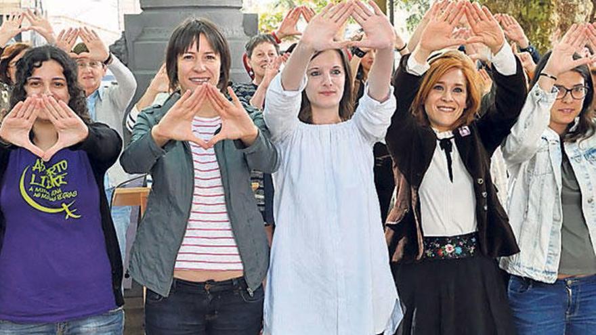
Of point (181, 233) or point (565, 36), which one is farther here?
point (565, 36)

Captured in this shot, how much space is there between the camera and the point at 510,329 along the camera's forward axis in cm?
329

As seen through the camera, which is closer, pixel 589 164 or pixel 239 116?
pixel 239 116

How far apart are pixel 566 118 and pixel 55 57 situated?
2.16 metres

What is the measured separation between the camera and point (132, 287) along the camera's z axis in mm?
4750

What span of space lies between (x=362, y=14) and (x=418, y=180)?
0.77m

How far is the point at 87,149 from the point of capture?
2.96 metres

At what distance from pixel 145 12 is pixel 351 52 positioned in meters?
2.33

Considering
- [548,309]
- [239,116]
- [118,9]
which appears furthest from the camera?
[118,9]

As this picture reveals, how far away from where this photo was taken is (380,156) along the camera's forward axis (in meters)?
4.00

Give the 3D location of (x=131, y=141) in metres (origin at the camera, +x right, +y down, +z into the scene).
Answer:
(-0.61, -0.09, 2.92)

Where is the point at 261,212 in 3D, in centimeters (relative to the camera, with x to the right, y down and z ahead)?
(-18, 22, 388)

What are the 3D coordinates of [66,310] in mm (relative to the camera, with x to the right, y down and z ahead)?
(-839, 517, 2893)

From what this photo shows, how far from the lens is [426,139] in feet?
10.8

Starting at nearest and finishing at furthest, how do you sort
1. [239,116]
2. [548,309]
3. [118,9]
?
[239,116] → [548,309] → [118,9]

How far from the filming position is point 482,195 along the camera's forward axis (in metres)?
3.26

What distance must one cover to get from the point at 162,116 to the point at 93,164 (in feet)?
1.05

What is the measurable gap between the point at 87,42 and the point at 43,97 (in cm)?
112

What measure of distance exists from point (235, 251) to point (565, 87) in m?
1.64

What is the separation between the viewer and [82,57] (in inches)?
156

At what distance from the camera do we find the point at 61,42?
3.90 m

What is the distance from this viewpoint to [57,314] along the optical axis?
2885 millimetres
